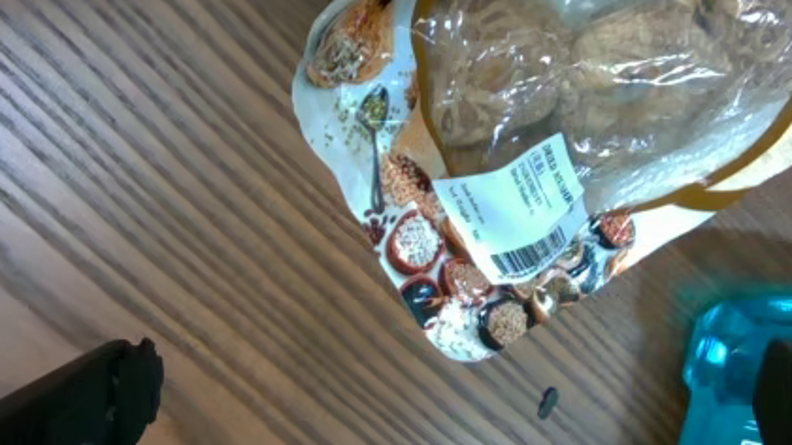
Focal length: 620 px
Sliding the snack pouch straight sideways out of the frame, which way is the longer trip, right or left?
left
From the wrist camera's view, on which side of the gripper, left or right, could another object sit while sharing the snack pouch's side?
right
